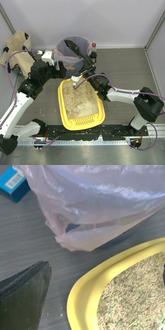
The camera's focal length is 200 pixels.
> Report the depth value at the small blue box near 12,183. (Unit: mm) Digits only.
421
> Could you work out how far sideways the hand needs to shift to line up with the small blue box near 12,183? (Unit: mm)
209 left
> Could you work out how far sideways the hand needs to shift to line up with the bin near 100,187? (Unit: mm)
5 left
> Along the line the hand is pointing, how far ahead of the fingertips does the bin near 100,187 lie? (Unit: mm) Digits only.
73
